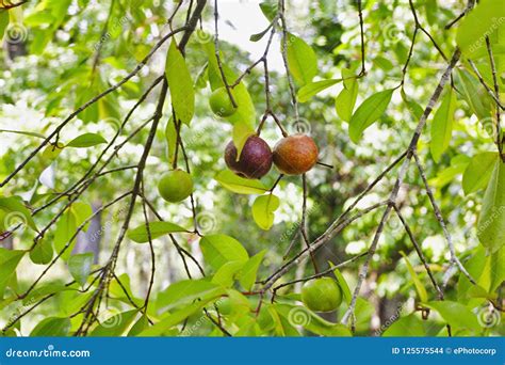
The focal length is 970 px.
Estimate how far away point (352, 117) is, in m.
0.872
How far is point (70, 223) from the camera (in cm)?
94.1
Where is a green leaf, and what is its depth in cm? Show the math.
Position in the image: (180, 84)
Opposite edges: (172, 42), (188, 124)
Apparent span = sqrt((188 - 172)^2 + (124 - 42)^2) = 84 px
Real span ≈ 6.4 cm
Distance = focal length * real span / apparent span = 970 * 6.4 / 84 = 73.9 cm
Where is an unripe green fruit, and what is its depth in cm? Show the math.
Position in the image: (322, 295)
Opposite edges: (302, 294), (341, 296)
Apparent span = sqrt((341 - 302)^2 + (296 - 294)^2) = 39 px
Real span ≈ 2.7 cm
Distance = focal length * real span / apparent span = 970 * 2.7 / 39 = 67.2 cm
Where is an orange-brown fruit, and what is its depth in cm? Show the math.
Position in the image: (295, 154)
Opposite edges: (274, 162), (316, 146)
Apparent span = sqrt((316 - 274)^2 + (162 - 146)^2) = 45 px
Real span ≈ 3.6 cm
Distance = focal length * real span / apparent span = 970 * 3.6 / 45 = 77.6 cm
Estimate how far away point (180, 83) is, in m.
0.735
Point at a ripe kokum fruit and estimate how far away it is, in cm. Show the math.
Position in the image: (249, 158)
Opposite edges: (225, 159), (271, 157)
Apparent span = sqrt((271 - 225)^2 + (159 - 157)^2) = 46 px
Real span ≈ 3.7 cm
Distance = focal length * real span / apparent span = 970 * 3.7 / 46 = 78.0 cm
